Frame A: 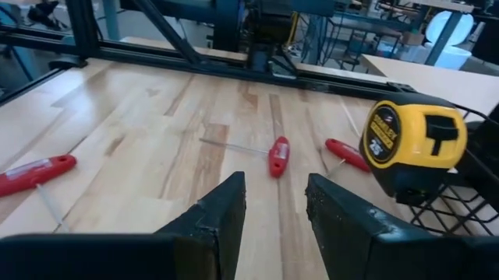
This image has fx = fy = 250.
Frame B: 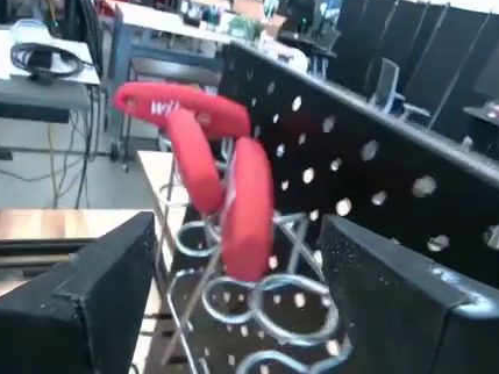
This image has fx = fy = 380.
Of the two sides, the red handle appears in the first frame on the left.
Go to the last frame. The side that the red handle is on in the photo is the left.
